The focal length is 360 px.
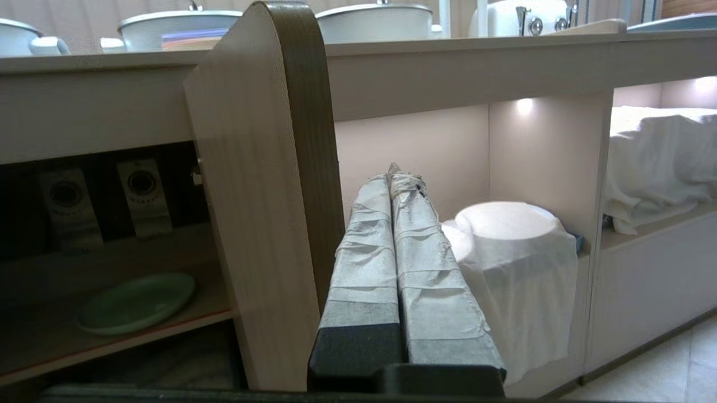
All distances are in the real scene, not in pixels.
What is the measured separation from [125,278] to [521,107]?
3.568 feet

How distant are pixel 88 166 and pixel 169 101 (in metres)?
0.438

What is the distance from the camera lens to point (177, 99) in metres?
0.467

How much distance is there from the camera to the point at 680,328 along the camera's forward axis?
1.166m

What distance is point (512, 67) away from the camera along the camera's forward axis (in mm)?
657

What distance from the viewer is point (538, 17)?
112.8 centimetres

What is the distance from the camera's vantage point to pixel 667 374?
1030mm

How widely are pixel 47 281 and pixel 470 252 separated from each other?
0.920 m

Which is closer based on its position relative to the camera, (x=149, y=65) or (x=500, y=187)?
(x=149, y=65)

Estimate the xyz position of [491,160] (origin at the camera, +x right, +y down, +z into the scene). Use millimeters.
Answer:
(403, -136, 1112)

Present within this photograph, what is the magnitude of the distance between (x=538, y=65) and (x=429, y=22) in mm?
351

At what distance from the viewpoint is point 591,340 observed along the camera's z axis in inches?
38.33

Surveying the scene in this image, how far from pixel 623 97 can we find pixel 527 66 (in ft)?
2.964

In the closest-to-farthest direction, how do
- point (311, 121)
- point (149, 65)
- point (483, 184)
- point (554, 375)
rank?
point (311, 121) < point (149, 65) < point (554, 375) < point (483, 184)

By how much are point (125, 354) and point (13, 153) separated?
0.653m

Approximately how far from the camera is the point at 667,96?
132.4 cm

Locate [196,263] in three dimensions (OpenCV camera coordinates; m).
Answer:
(-0.401, 0.146, 0.876)

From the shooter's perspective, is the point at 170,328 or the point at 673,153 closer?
the point at 170,328

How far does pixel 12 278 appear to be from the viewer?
74.1 centimetres

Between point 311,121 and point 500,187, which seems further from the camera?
point 500,187

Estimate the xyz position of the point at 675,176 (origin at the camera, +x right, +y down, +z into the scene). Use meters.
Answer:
(0.976, -0.086, 1.105)

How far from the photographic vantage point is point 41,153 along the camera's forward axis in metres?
0.425

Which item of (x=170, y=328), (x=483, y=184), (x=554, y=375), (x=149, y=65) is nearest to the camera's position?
(x=149, y=65)
